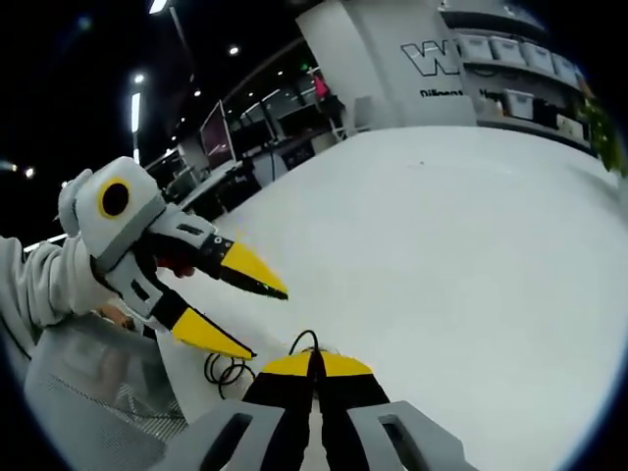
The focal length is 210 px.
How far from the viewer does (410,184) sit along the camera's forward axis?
0.33 metres

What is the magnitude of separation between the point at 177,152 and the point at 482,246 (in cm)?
552.5

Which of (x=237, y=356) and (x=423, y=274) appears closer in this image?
(x=237, y=356)

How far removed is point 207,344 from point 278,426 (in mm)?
67

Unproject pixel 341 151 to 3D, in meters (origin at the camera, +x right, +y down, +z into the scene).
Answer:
(0.095, -0.368, 0.718)

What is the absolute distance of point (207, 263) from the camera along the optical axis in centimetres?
12.5

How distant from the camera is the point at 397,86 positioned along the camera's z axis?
1669mm

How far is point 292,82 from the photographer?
8.916 ft

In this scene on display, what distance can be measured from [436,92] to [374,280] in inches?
100.01

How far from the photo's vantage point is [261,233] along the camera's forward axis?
384 mm

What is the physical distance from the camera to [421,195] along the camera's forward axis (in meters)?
0.29

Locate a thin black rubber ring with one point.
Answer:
(299,339)

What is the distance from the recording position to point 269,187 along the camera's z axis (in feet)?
2.09

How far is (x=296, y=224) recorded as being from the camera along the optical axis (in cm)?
35.8

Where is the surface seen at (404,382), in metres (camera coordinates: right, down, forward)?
(0.062, 0.093, 0.114)

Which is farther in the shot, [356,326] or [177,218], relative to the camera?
[356,326]

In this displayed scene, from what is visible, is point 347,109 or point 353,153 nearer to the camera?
point 353,153

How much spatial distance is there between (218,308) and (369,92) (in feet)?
8.08
